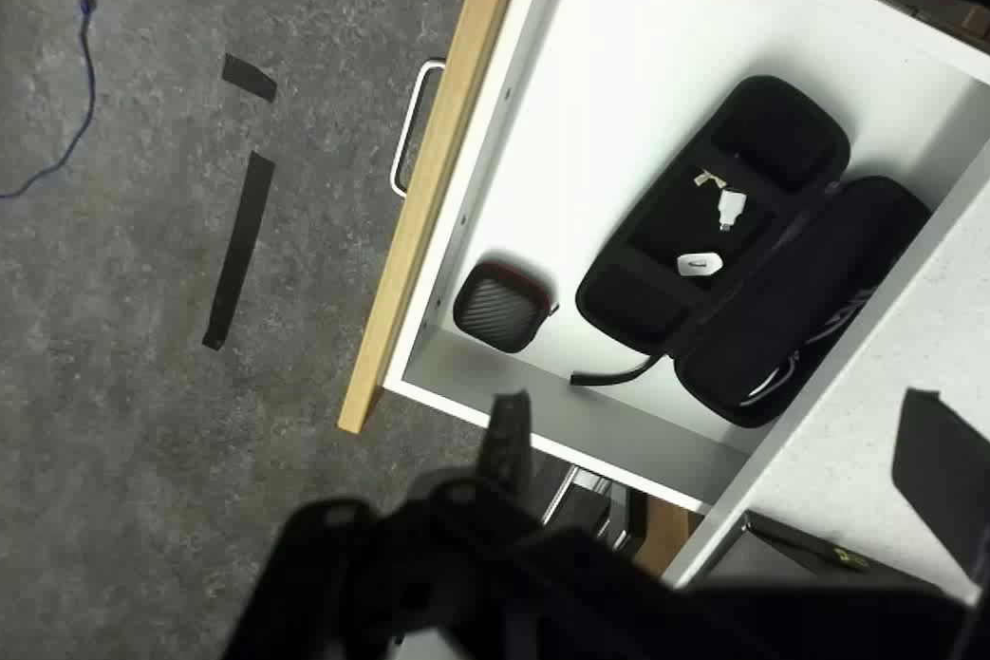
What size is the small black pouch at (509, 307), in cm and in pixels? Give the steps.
Actual span ≈ 7.5 cm
Edge pixels: (464, 283), (542, 324)
Span in the image = √((542 - 464)² + (324 - 283)²) = 88 px
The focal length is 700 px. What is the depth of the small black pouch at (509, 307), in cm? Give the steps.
Depth = focal length · actual span / span in the image = 700 · 7.5 / 88 = 59.7 cm
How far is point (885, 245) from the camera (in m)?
0.526
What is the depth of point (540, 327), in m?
0.605
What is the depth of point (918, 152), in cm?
51.3
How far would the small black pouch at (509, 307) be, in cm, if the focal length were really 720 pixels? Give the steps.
Depth = focal length · actual span / span in the image = 720 · 7.5 / 88 = 61.4 cm
